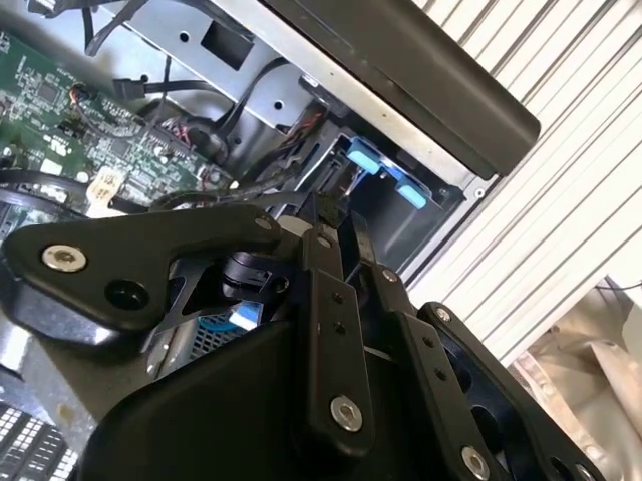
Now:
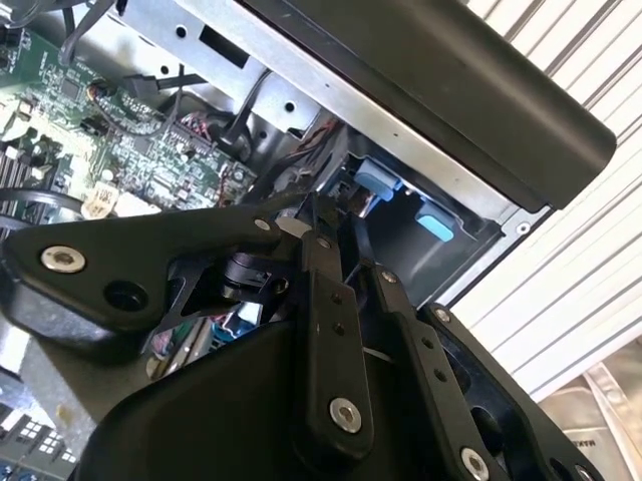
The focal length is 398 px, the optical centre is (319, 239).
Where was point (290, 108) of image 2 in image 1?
[279, 107]
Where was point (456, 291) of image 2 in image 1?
[430, 250]
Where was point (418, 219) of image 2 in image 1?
[398, 190]
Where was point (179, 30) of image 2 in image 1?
[182, 35]
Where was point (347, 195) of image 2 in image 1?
[338, 172]
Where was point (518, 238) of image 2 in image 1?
[476, 201]
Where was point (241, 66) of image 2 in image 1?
[236, 68]
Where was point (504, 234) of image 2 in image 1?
[465, 199]
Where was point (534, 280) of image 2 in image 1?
[475, 271]
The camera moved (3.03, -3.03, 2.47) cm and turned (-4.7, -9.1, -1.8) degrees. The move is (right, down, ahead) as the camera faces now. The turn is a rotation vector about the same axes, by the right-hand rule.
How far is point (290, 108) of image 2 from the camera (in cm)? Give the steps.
Same point in image 1: (279, 107)
Lens distortion: small
Corrected for the turn = (279, 107) rotated by (4.7, 9.1, 1.8) degrees = (347, 70)
Disparity in x = 347 − 290 = 57 px
Pixels from centre = 347 − 319 = 28 px
Depth = (focal length × move right − pixels from centre × move ahead) ÷ disparity = (398 × 3.03 − 28 × 2.47) ÷ 57 = (1205.94 − 69.16) ÷ 57 = 1136.78 ÷ 57 = 19.9 cm
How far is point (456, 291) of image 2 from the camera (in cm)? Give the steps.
Same point in image 1: (430, 250)
Lens distortion: small
Corrected for the turn = (430, 250) rotated by (4.7, 9.1, 1.8) degrees = (502, 222)
Disparity in y = 222 − 291 = -69 px
Pixels from centre = 222 − 239 = -17 px
Depth = (focal length × move down − pixels from centre × move ahead) ÷ disparity = (398 × (-3.03) − (-17) × 2.47) ÷ (-69) = (-1205.94 − (-41.99)) ÷ (-69) = -1163.95 ÷ (-69) = 16.9 cm
